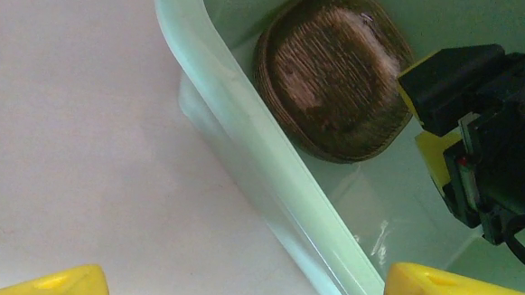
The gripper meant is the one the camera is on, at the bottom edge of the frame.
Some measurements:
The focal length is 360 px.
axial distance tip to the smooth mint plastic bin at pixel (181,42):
4.8 cm
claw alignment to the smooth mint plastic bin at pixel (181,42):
left: 2.1 cm / up: 5.4 cm
